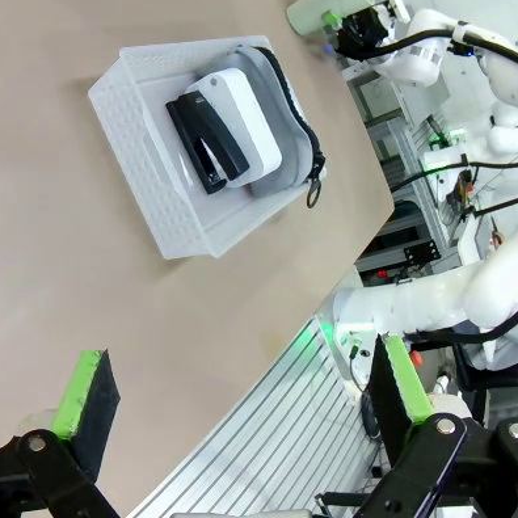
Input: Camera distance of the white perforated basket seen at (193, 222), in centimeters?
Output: 43.6
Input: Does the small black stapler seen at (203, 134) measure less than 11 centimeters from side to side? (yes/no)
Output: yes
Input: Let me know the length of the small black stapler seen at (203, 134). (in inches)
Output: 4.3
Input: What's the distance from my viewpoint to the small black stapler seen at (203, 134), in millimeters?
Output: 536
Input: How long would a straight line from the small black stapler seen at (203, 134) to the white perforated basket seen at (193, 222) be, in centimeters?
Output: 14.0
